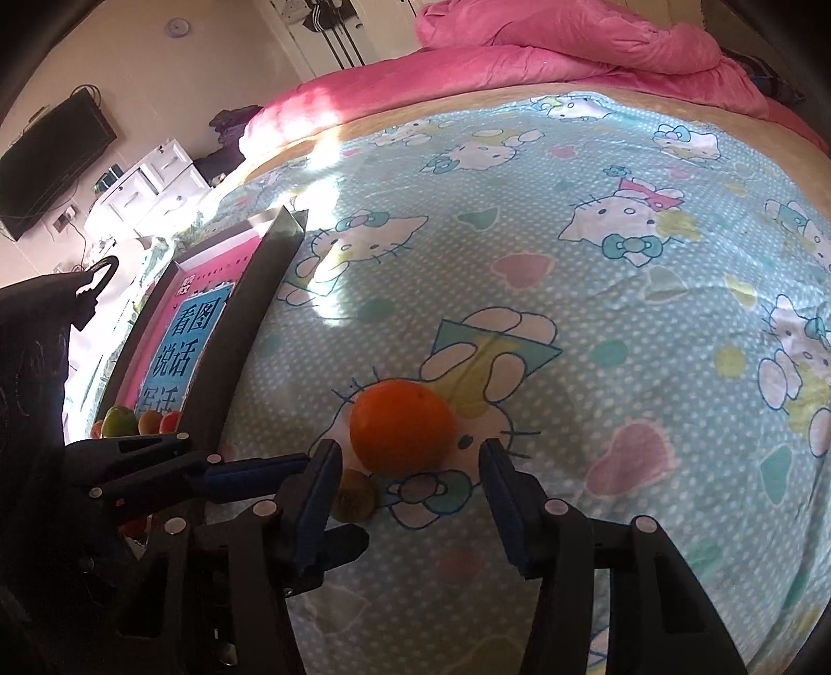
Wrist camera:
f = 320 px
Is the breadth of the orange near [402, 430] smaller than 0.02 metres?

Nope

